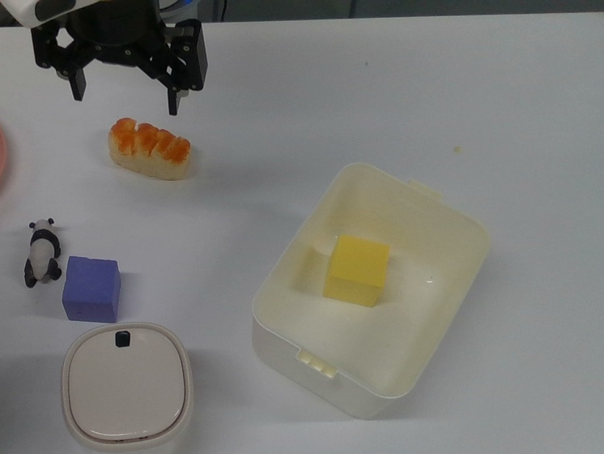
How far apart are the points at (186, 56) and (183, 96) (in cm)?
6.9
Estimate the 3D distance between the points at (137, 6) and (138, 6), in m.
0.004
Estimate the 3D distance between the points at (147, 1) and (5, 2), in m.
0.11
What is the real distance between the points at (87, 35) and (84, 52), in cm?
5.1
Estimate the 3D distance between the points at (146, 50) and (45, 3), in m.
0.13
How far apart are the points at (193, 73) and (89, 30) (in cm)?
10.2
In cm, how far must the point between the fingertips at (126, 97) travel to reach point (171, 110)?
4.8
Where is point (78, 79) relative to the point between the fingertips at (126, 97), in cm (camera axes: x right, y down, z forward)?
-4.3, -1.2, -1.8
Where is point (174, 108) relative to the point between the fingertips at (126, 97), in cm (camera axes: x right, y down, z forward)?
4.7, 1.4, -1.6
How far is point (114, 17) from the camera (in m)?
0.55
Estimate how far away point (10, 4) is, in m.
0.49
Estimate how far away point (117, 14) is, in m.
0.55
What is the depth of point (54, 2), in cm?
50.2
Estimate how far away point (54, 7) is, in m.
0.51
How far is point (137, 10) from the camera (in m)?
0.55
